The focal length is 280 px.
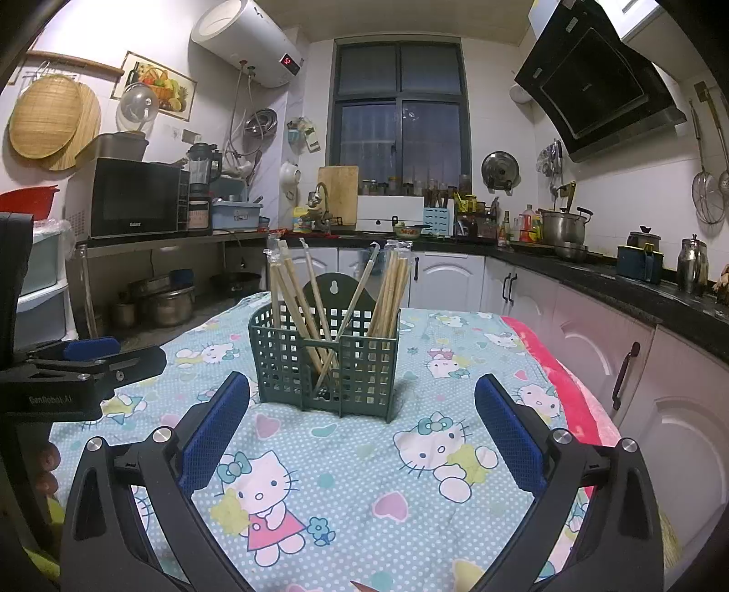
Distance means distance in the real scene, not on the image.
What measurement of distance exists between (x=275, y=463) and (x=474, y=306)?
142.3 centimetres

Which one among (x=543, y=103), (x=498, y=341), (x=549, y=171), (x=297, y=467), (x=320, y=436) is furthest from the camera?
(x=549, y=171)

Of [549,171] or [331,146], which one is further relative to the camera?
[331,146]

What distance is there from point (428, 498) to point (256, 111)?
225.5 centimetres

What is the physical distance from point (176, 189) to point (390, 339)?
1.018 m

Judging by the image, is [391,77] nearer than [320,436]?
No

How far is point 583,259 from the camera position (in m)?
0.726

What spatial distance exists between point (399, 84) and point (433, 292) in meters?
1.809

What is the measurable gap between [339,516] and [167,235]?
3.472 feet

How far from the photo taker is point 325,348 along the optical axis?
0.302m

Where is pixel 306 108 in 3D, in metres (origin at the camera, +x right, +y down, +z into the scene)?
(-0.458, -1.580, 1.888)

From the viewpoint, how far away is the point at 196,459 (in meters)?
0.064

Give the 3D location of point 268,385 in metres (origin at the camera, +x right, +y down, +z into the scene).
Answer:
(-0.121, 0.110, 0.333)

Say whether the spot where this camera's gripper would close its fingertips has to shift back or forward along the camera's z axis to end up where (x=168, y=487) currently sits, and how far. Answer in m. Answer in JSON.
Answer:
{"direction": "back", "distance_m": 0.085}

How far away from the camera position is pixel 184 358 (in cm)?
42.0

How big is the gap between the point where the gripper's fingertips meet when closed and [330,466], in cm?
16.5

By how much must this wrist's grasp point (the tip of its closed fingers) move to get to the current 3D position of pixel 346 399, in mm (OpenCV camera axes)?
(-19, 82, 188)

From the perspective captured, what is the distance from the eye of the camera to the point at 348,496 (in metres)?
0.198

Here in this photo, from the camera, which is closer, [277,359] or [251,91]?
[277,359]

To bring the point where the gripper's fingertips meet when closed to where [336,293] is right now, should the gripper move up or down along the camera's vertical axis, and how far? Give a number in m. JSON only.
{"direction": "up", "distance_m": 0.044}

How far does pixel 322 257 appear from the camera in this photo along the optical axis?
1.573m

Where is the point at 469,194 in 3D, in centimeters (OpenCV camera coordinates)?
(77.9, -76.8, 183.9)

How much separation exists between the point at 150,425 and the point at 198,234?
1001 millimetres

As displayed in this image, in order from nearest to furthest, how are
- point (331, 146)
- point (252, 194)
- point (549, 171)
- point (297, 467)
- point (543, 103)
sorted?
point (297, 467) < point (543, 103) < point (549, 171) < point (252, 194) < point (331, 146)

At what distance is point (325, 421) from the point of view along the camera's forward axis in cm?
30.3

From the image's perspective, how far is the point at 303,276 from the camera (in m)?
1.618

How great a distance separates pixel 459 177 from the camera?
190.5 cm
